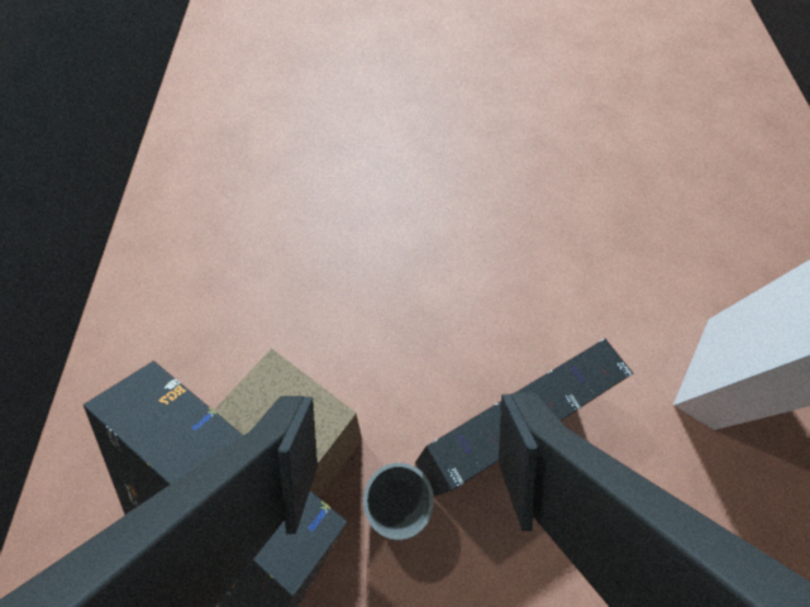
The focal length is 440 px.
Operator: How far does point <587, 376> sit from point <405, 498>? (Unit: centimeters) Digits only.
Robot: 19
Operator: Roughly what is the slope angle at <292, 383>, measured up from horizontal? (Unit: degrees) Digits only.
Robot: 0
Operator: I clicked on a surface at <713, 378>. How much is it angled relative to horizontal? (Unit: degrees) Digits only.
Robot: 90
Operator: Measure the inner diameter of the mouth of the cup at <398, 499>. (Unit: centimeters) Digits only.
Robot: 5
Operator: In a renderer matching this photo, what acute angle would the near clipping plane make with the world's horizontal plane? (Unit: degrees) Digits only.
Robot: 26
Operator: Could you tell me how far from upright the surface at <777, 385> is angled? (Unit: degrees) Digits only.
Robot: 0
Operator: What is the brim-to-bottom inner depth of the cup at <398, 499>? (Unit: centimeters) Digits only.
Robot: 7
